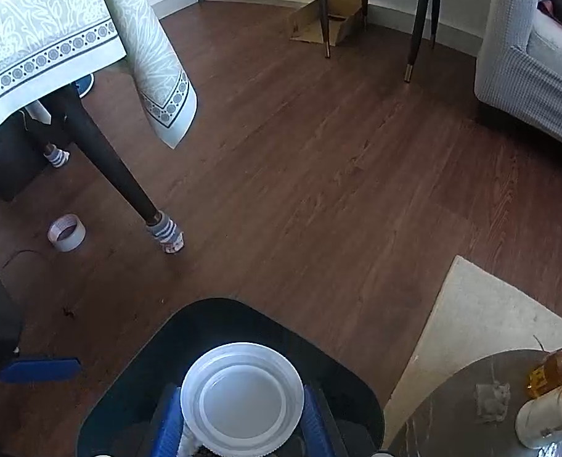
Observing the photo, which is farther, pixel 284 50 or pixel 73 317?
pixel 284 50

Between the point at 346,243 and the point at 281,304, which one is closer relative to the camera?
the point at 281,304

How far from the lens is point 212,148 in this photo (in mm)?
935

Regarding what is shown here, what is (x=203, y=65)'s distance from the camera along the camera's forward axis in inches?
49.95

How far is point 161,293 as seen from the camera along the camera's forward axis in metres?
0.676

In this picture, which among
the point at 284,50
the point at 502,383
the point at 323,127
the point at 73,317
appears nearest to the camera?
the point at 502,383

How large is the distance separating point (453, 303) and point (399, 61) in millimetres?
953

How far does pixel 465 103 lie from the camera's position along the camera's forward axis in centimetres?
105.6

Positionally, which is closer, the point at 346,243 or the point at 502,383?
the point at 502,383

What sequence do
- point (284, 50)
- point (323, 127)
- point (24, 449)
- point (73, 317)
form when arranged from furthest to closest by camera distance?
point (284, 50), point (323, 127), point (73, 317), point (24, 449)

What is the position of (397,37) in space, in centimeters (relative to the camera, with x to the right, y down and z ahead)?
(48.8, -79.7, 137.2)

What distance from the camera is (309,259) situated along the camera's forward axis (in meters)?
0.708

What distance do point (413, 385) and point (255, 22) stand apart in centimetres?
157.2

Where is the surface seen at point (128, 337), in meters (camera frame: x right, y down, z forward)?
(-0.274, 0.190, 0.621)

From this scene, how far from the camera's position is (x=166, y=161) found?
36.11 inches

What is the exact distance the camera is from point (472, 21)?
3.920 feet

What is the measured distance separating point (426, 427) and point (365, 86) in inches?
39.20

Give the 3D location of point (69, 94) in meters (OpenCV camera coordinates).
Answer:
(-0.284, -0.200, 0.446)

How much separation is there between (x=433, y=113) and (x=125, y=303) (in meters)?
0.953

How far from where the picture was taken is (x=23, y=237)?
794mm

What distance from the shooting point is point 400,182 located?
83.1 centimetres

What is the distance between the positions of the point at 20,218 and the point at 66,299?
0.352 metres

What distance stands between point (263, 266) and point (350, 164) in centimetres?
34.1
